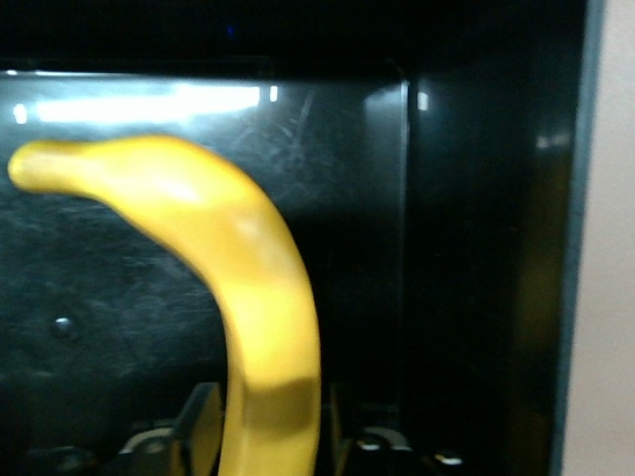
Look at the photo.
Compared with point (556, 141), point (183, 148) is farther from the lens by 1.4 in.
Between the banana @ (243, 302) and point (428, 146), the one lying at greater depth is point (428, 146).
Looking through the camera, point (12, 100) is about 6.8 in away.
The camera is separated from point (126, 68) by 7.0 in.
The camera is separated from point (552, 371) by 4.4 in.
